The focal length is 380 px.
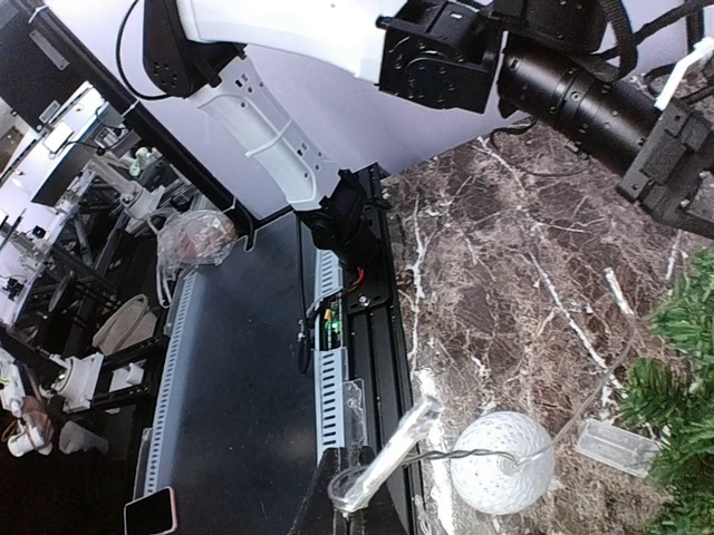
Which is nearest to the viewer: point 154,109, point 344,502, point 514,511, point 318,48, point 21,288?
point 344,502

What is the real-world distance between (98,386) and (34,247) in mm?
2519

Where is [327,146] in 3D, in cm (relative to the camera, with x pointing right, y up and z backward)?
(-3.5, 22.1, -66.8)

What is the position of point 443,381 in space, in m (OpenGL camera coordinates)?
(0.107, -0.126, -0.404)

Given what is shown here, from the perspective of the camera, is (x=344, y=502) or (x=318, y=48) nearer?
(x=344, y=502)

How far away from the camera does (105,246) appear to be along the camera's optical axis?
3274 mm

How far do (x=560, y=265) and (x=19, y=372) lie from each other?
1123mm

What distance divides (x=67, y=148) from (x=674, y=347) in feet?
3.541

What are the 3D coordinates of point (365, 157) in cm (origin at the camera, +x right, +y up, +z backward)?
(3.5, 20.6, -69.3)

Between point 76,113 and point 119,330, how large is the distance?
11.448ft

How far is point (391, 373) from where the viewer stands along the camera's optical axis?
0.442 meters

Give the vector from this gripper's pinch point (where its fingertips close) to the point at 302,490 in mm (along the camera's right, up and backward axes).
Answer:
(-53, -215, -310)

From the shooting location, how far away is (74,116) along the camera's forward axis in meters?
3.176

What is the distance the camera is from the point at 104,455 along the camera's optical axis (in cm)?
65.6

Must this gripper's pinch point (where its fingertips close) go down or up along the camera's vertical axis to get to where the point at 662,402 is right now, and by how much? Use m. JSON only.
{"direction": "down", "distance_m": 0.025}

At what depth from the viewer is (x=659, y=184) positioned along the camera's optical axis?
0.519 feet

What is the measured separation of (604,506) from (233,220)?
76.9 centimetres

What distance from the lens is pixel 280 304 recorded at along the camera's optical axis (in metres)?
0.614

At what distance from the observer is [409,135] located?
654 mm

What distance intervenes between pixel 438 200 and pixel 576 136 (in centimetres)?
36.5

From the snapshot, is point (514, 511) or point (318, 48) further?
point (514, 511)

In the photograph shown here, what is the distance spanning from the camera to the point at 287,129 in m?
0.393

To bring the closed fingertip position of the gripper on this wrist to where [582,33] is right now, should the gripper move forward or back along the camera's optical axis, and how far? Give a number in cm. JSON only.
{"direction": "forward", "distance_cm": 6.2}

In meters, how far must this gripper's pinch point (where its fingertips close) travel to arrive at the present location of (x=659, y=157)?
0.205

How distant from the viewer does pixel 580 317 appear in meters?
0.357

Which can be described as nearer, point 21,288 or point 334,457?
point 334,457

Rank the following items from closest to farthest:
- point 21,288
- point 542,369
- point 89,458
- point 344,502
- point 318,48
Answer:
1. point 344,502
2. point 318,48
3. point 542,369
4. point 89,458
5. point 21,288
